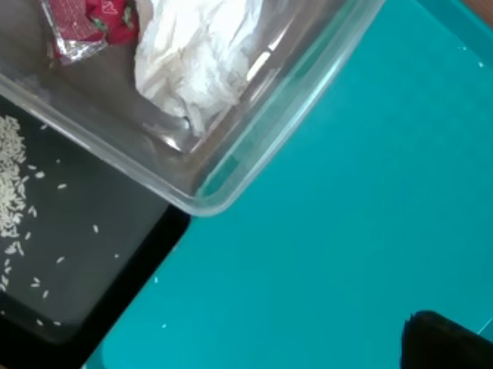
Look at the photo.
The horizontal offset in the image from the tool tip to the black tray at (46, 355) is 11 cm left.
The black tray lies ahead of the gripper tips, along the gripper axis, by 21 cm.
